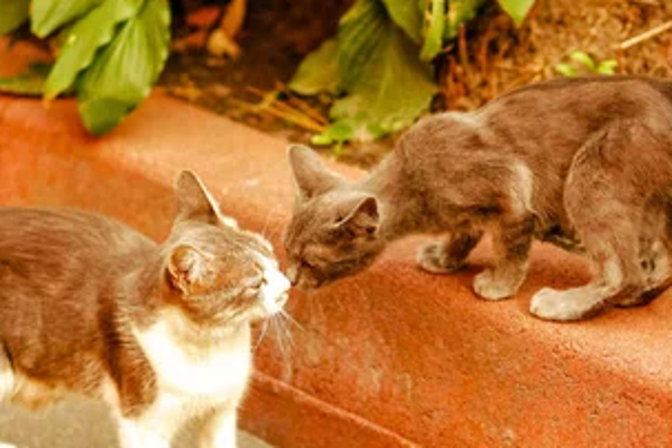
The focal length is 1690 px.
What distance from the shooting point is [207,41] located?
5.66 metres

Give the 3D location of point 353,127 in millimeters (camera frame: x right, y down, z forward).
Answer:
(53, -288, 5060)

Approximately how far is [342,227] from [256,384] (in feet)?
2.76

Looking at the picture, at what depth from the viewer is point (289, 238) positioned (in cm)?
417

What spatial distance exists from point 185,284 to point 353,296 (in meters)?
0.67

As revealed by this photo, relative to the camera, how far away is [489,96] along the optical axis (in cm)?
505

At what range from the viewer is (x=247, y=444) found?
15.5 ft

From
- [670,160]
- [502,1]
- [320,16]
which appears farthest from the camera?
[320,16]

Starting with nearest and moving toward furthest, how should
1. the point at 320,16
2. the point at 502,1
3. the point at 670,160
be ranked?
the point at 670,160, the point at 502,1, the point at 320,16

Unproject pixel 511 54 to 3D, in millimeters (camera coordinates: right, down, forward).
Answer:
(527, -510, 5112)

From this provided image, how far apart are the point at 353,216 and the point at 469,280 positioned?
1.31 feet

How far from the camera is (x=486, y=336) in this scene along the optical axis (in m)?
4.08

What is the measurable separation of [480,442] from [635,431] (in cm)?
47

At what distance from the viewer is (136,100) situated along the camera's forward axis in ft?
16.3

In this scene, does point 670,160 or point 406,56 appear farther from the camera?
point 406,56

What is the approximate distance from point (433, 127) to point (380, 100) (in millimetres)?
914

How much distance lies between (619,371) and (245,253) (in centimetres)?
90

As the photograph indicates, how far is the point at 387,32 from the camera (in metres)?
5.13

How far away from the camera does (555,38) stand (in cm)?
508

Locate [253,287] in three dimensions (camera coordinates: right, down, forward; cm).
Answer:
(-19, 15, 391)

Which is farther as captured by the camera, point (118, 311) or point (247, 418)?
point (247, 418)

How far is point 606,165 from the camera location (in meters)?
3.97

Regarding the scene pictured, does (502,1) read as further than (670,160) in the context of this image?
Yes
